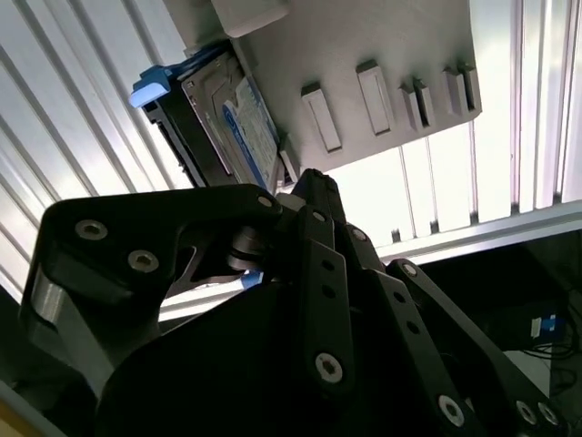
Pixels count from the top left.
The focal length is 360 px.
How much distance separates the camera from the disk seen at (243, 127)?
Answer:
21.5 centimeters
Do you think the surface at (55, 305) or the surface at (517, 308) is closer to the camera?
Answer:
the surface at (55, 305)
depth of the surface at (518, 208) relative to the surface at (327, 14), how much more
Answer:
9.1 centimeters
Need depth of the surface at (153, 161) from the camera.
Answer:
33.7 centimeters
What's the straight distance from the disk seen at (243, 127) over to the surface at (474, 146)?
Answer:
22.2 centimeters
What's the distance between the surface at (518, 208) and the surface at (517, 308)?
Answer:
92.5 centimeters
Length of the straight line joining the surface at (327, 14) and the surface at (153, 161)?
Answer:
19.8 centimeters
